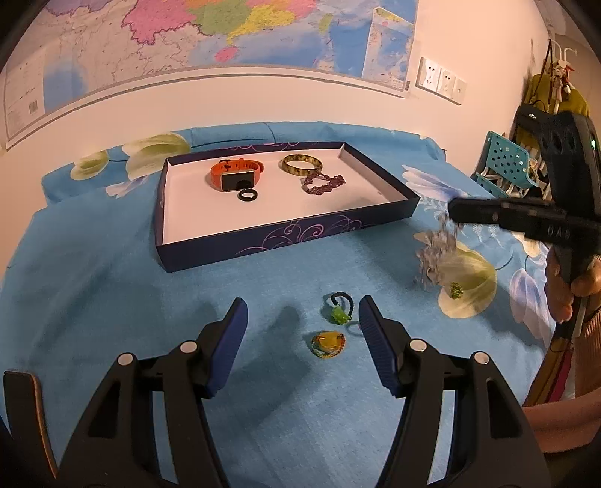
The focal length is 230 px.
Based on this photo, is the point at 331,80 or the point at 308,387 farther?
the point at 331,80

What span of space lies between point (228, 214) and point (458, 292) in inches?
10.04

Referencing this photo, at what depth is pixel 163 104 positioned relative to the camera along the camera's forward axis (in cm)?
27.9

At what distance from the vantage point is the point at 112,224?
0.657 feet

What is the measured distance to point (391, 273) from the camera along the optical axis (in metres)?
0.21

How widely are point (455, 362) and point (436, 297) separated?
5.54 inches

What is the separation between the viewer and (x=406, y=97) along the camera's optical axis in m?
0.45

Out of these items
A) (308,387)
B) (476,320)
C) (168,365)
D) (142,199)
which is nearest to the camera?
(168,365)

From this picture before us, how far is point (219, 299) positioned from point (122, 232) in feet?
0.48

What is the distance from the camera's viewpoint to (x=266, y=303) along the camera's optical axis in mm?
168

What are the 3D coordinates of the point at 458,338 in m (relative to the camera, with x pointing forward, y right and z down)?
(0.156, 0.137, 0.085)

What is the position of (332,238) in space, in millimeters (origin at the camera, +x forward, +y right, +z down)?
(231, 30, -4)

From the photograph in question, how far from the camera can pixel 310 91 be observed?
37.3 centimetres

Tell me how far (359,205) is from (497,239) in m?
0.25

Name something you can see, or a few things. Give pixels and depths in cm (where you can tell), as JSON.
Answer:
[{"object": "orange watch", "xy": [234, 175], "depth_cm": 25.7}, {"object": "blue floral cloth", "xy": [112, 292], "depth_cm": 14.4}, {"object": "purple bead bracelet", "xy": [323, 184]}, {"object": "small green ring", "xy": [456, 289]}, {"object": "mottled green bangle", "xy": [302, 164]}, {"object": "black ring", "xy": [248, 195]}]

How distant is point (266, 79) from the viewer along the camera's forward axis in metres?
0.33

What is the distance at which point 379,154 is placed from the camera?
44.8 cm

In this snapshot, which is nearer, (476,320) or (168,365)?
(168,365)
